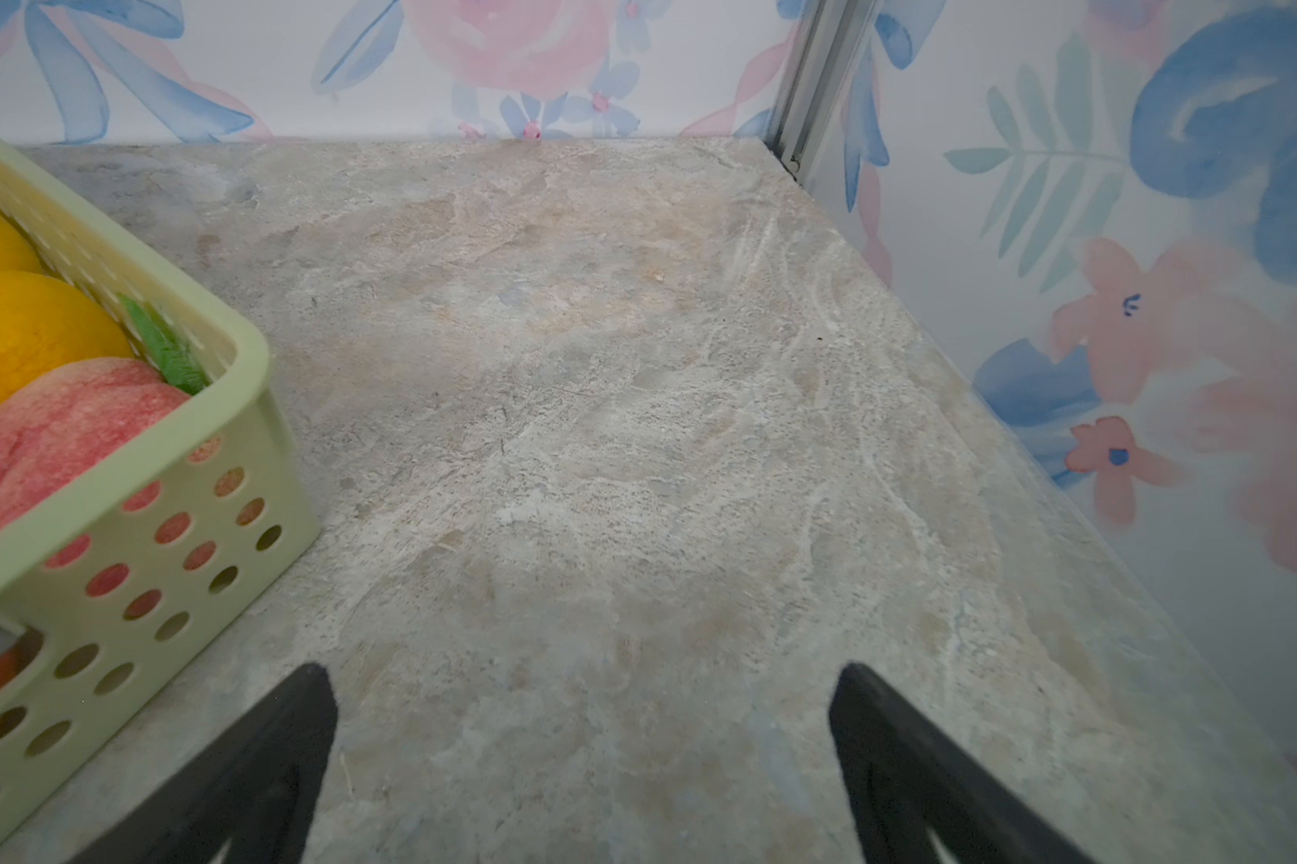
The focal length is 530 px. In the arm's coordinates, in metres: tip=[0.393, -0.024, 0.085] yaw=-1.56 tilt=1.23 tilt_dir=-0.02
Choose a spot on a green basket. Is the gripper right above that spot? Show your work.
Green basket: pixel (216, 454)
Going straight down, the gripper lands at: (569, 786)
Error right in the picture ≈ -0.091 m
Error up in the picture ≈ 0.050 m
Picture right, in the arm's axes = (cos(yaw), sin(yaw)) = (cos(-1.56), sin(-1.56)) = (0.011, -1.000)
Picture up, in the arm's axes = (-sin(yaw), cos(yaw)) = (1.000, 0.011)
Move = error right * picture right + error up * picture up = -0.091 * (0.011, -1.000) + 0.050 * (1.000, 0.011) = (0.049, 0.092) m
Goal = tip + move = (0.393, -0.024) + (0.049, 0.092) = (0.442, 0.068) m
Distance to move = sqrt(0.049^2 + 0.092^2) = 0.104 m
Lined up (within 0.02 m)? 0.104 >= 0.02, so no
